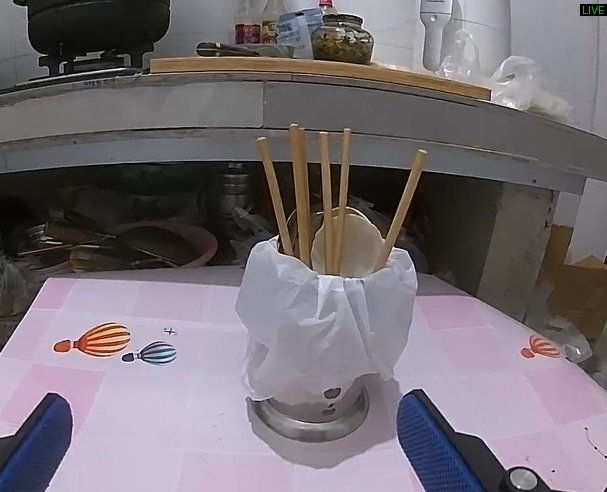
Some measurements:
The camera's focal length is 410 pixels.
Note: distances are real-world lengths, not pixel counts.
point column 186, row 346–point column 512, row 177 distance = 534 mm.
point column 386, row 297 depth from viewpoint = 297 mm.
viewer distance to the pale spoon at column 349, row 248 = 336 mm.
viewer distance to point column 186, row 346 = 447 mm.
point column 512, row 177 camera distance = 576 mm.
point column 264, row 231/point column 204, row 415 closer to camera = Point column 204, row 415.
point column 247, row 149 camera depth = 502 mm.
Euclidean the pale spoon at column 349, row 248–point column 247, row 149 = 234 mm.
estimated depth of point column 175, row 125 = 449 mm.
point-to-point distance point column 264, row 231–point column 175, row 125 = 365 mm.
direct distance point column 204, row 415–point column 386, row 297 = 207 mm.
